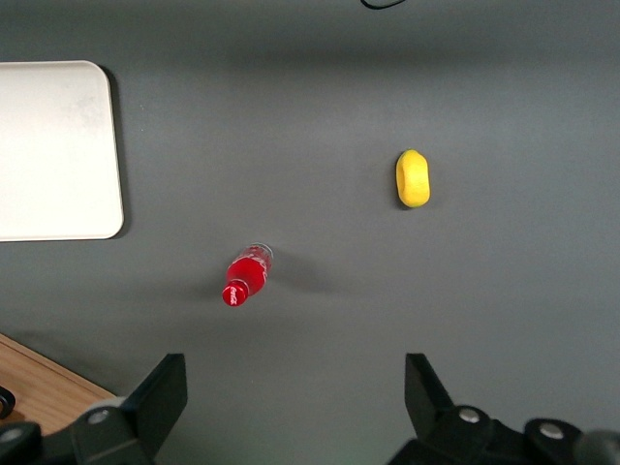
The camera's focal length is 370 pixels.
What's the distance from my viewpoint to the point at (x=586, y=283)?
62.8 cm.
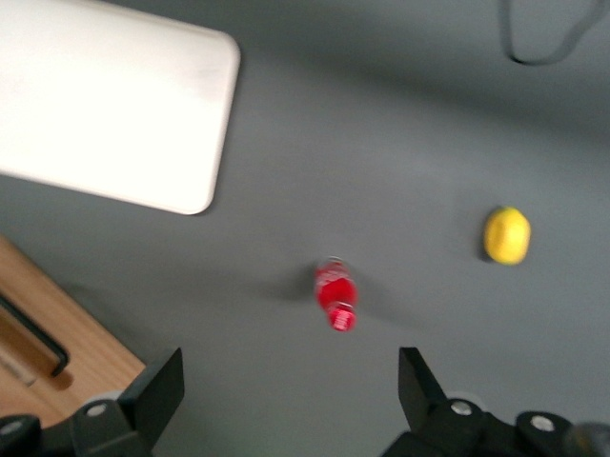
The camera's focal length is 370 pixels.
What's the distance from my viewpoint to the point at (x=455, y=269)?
59.8 cm.
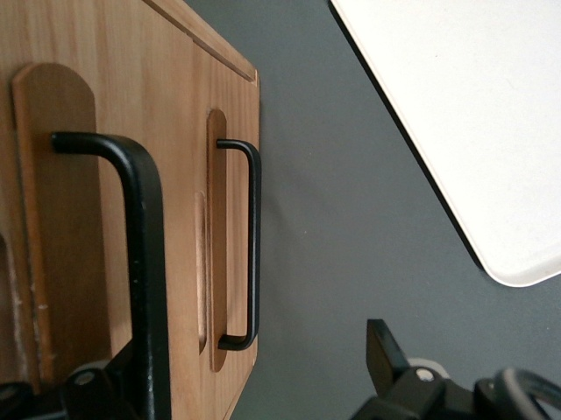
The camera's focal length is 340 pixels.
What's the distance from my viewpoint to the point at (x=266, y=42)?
35.9 cm.
